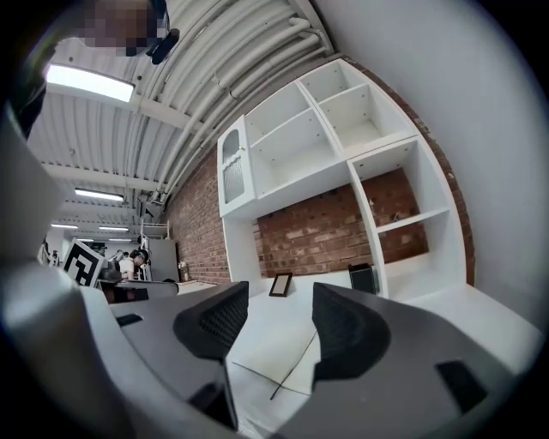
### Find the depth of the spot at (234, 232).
77.1 centimetres

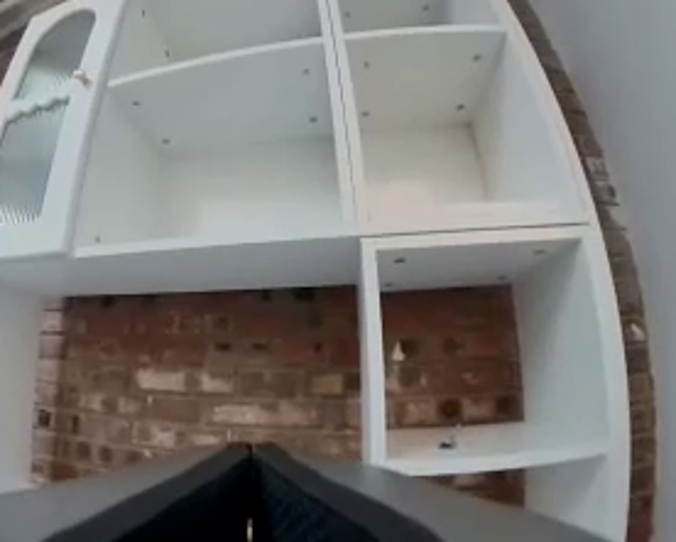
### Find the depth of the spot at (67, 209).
42.8 centimetres

